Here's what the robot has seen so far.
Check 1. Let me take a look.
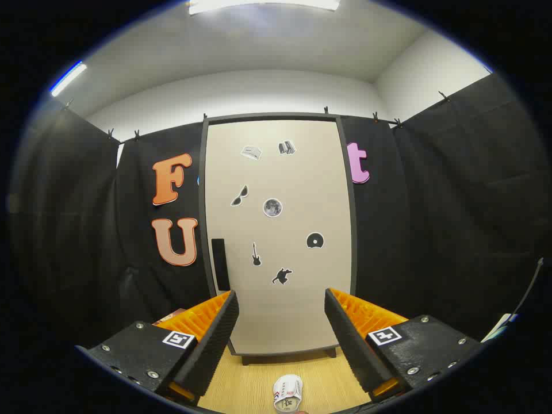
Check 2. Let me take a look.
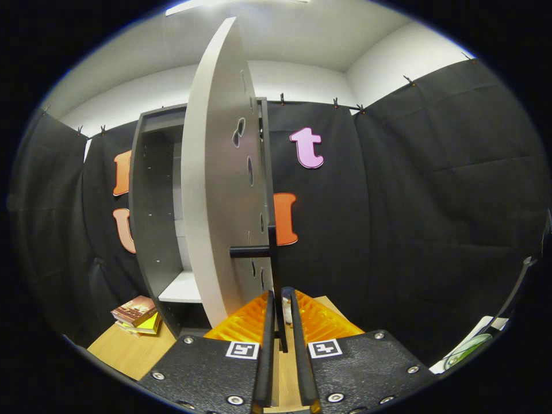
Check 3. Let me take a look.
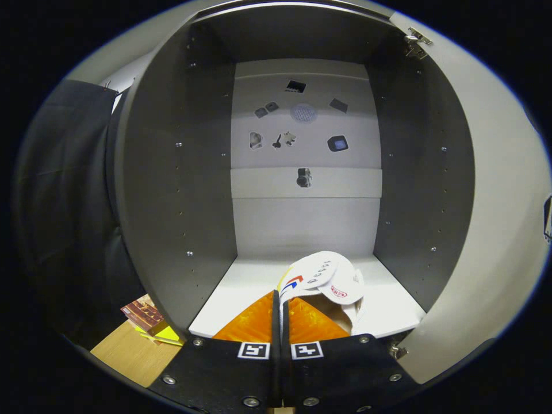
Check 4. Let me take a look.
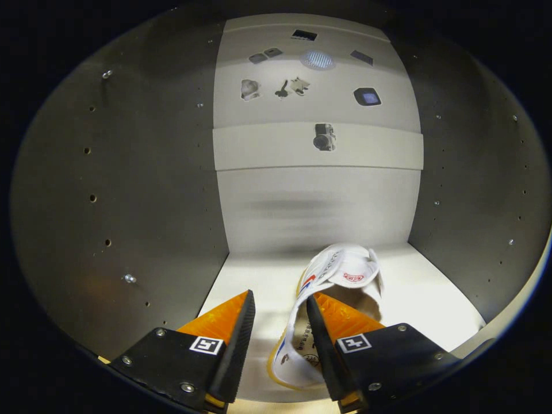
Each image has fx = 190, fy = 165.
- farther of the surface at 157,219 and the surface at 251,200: surface at 251,200
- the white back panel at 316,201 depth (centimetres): 25.5
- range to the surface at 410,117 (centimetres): 20.6
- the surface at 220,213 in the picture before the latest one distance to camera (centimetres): 32.8
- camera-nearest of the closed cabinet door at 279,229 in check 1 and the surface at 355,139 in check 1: closed cabinet door at 279,229 in check 1
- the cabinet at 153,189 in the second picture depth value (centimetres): 47.7
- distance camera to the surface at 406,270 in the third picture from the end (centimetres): 68.6
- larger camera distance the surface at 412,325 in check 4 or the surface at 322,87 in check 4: surface at 322,87 in check 4
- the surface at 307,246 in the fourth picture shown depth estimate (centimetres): 28.0
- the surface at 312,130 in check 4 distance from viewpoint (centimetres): 22.6
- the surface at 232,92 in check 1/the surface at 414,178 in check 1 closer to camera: surface at 414,178 in check 1
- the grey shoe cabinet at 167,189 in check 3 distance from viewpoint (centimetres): 18.0
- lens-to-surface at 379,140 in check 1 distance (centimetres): 100.5
